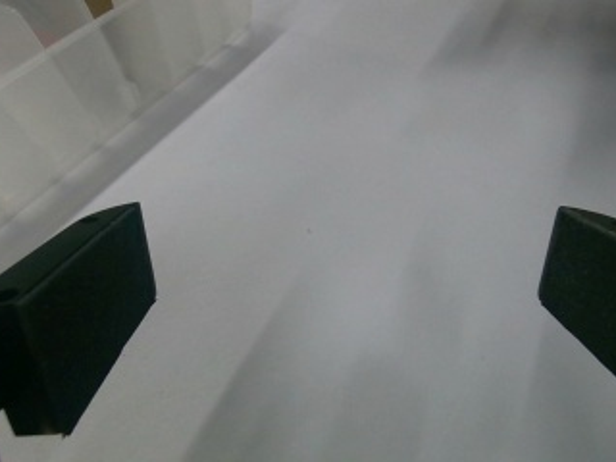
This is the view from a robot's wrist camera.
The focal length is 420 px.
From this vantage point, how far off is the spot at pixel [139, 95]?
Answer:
20.6 centimetres
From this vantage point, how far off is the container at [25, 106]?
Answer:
15.8 centimetres
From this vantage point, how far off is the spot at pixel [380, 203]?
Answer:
16.9 centimetres
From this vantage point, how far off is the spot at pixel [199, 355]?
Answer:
13.5 centimetres
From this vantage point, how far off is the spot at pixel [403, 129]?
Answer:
19.4 centimetres
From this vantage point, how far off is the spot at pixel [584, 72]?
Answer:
21.2 centimetres
